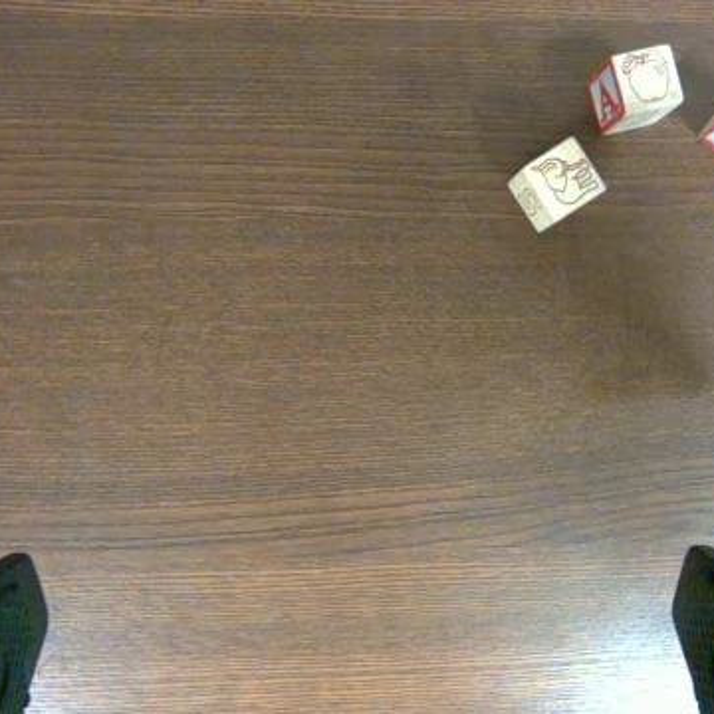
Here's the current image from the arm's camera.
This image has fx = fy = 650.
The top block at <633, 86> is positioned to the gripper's right.
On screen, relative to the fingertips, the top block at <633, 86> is higher.
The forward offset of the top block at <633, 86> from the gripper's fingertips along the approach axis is 26.5 centimeters.
